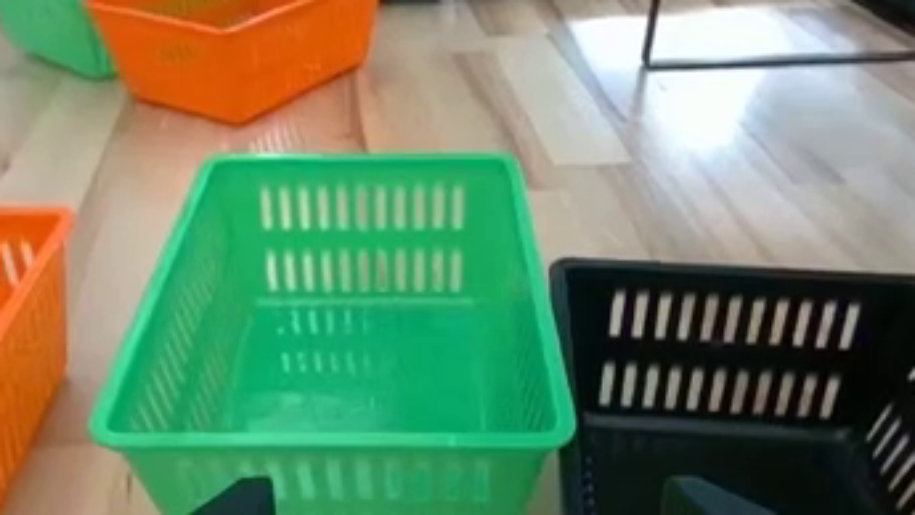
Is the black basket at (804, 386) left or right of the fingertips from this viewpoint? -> right
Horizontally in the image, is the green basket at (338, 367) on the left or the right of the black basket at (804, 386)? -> left
